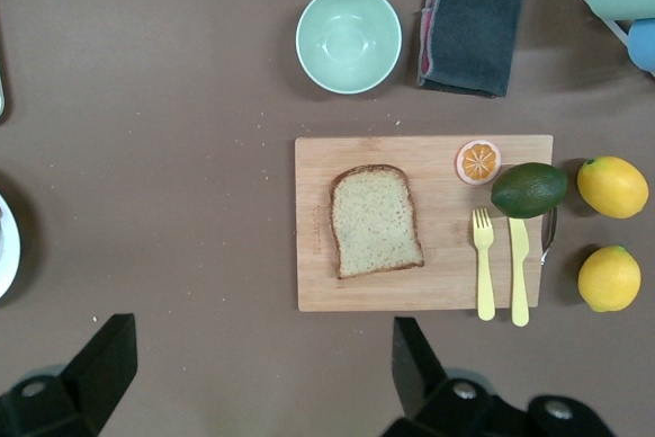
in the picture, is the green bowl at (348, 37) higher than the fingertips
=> Yes.
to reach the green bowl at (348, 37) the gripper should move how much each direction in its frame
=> 7.6cm to the right, 17.5cm up and 38.9cm forward.
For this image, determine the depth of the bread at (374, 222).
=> About 55.5cm.
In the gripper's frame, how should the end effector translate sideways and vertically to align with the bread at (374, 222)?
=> The gripper should go 11.2cm to the right and 5.4cm down.
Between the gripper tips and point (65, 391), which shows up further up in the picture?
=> In the picture, the gripper tips appear further up.
